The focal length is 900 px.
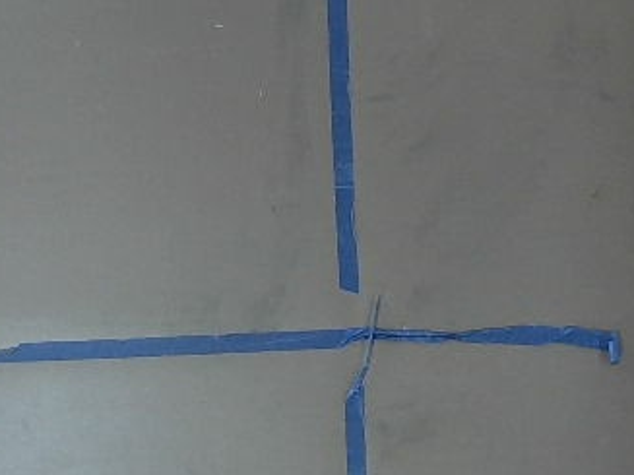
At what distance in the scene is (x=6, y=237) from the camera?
46.2 cm

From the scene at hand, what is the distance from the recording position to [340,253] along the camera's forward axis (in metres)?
0.458

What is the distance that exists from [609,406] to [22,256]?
310mm

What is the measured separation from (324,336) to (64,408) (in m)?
0.142

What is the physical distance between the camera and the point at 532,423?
1.499ft

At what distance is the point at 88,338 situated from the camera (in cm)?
46.2

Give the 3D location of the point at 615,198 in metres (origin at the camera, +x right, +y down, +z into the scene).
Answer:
(0.148, -0.019, 0.455)

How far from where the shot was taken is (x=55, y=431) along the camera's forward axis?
462 mm

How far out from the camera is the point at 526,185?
0.456 metres

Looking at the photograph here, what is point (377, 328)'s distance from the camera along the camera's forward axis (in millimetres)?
458

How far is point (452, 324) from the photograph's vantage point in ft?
1.501

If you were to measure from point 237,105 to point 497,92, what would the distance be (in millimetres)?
129

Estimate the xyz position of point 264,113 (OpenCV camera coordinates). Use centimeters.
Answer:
(-2.6, -6.2, 45.9)

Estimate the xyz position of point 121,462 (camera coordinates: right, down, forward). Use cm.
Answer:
(-10.3, 11.8, 46.2)

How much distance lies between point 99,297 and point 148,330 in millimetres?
30

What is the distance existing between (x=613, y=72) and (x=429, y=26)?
93mm

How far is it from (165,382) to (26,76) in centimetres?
17.1

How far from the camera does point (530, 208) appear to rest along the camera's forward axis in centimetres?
45.6
